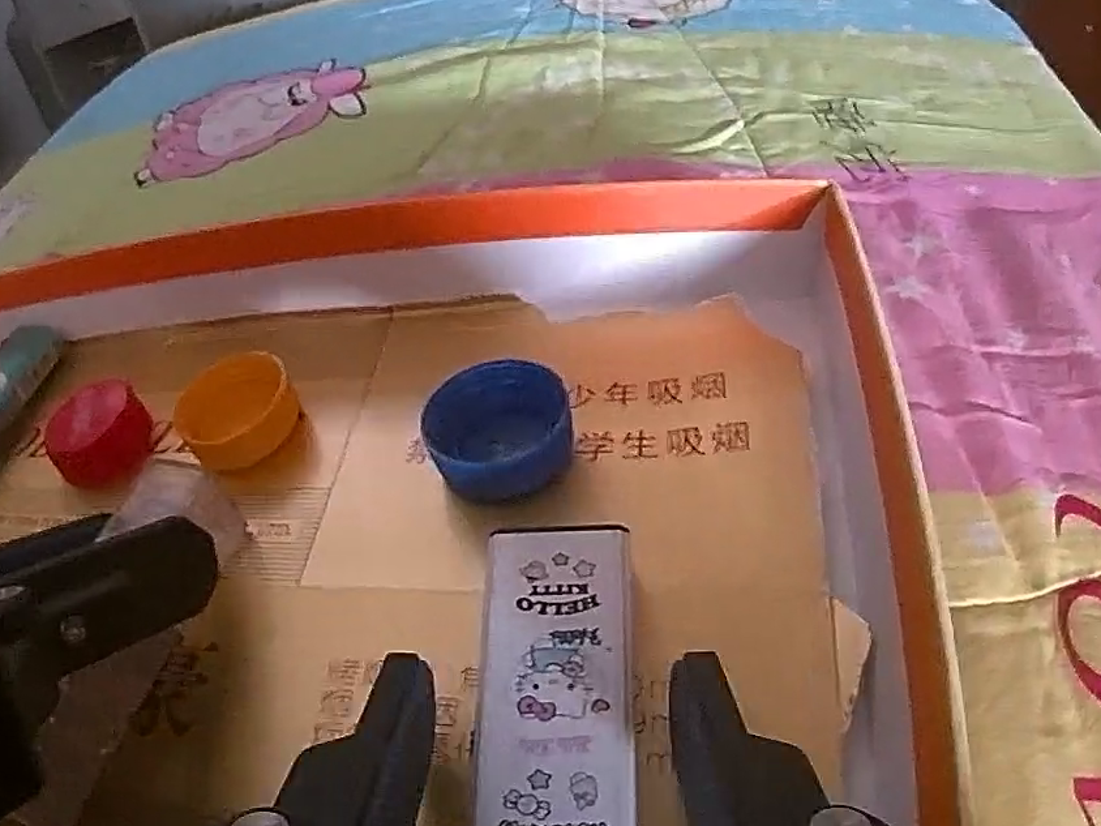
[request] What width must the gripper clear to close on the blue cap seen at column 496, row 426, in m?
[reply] 0.030
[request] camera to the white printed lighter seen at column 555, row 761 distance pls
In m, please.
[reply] 0.114
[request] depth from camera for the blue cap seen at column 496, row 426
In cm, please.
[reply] 16.7
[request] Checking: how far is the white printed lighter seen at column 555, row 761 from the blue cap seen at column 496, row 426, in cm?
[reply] 7.5
